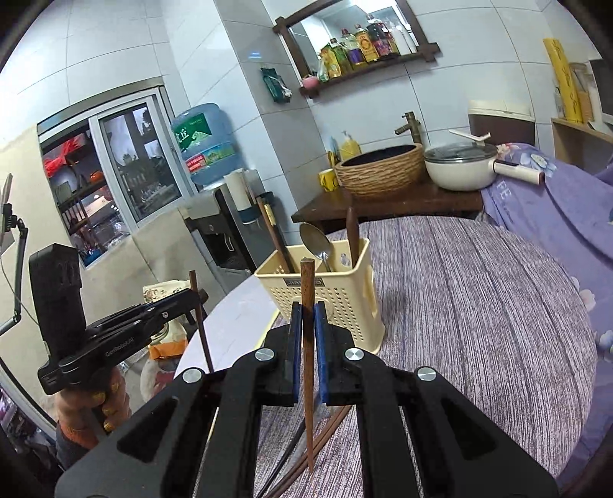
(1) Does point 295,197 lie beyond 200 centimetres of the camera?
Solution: no
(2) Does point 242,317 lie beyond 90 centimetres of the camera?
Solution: no
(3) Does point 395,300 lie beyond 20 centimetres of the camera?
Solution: yes
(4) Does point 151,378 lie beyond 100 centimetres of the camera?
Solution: no
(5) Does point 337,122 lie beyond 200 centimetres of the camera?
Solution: no
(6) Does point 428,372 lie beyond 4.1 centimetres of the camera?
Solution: yes
